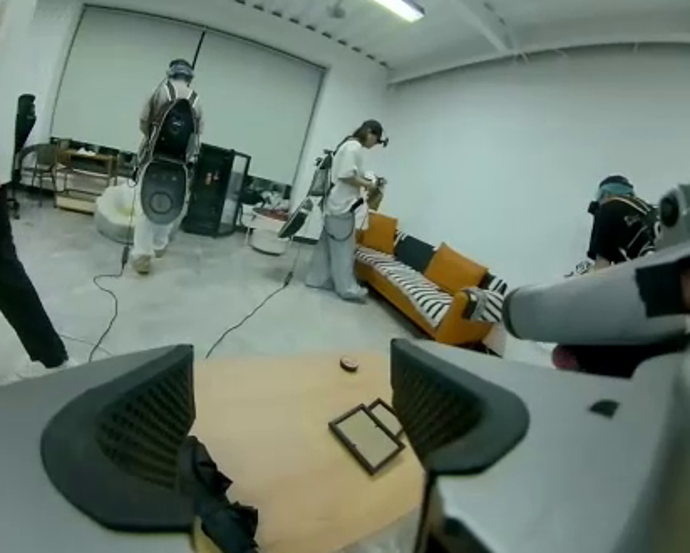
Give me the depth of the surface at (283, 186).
The depth is 3.30 metres.
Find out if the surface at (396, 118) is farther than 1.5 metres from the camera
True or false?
True.
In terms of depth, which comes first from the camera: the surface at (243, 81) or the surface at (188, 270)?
That would be the surface at (188, 270).
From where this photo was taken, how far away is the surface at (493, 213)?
Approximately 2.10 metres.
